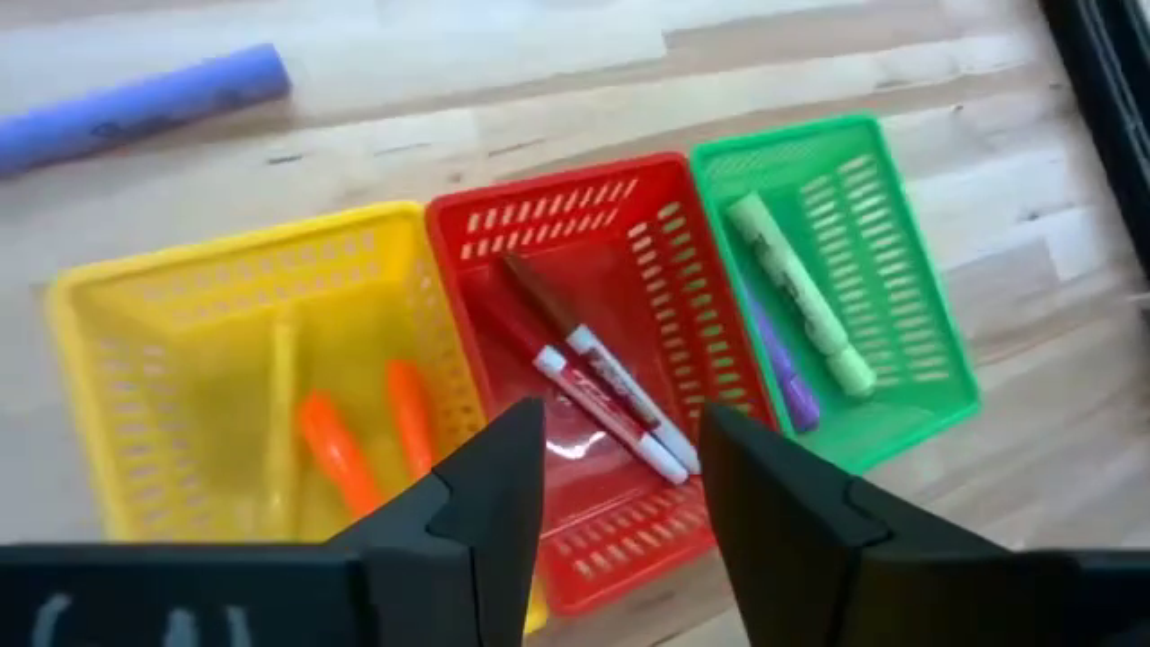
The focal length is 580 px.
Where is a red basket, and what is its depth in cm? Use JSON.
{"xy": [593, 234], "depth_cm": 28.0}
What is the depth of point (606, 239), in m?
0.284
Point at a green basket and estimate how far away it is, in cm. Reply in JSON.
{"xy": [845, 270], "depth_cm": 31.0}
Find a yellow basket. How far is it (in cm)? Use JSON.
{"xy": [214, 360], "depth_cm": 22.3}
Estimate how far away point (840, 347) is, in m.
0.300
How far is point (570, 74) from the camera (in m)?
0.296
